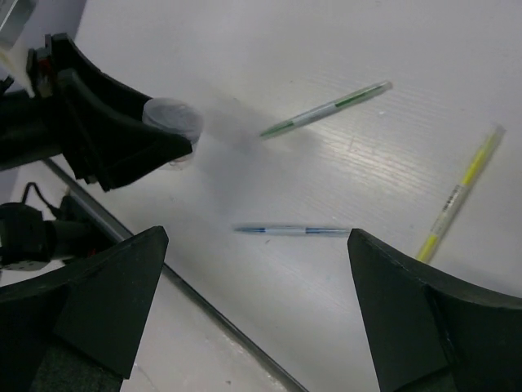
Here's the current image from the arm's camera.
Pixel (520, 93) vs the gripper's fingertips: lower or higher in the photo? higher
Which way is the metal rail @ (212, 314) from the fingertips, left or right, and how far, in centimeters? left by 6.3 cm
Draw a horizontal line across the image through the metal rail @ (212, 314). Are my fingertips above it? yes
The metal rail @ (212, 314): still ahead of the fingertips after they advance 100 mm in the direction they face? no
